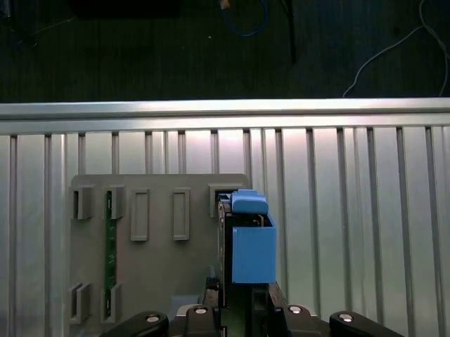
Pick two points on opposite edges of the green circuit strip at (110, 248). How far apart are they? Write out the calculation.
True size: about 13.2 cm
Edge pixels: (109, 315), (111, 192)
Size in the image = sqrt((111 - 109)^2 + (315 - 192)^2) = 123 px
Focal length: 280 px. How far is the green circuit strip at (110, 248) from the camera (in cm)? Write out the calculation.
Distance = focal length * true size / size in the image = 280 * 13.2 / 123 = 30.0 cm
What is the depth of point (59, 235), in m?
0.321
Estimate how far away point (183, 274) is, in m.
0.319
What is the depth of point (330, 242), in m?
0.342
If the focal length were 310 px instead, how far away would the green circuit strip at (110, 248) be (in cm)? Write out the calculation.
Distance = focal length * true size / size in the image = 310 * 13.2 / 123 = 33.3 cm
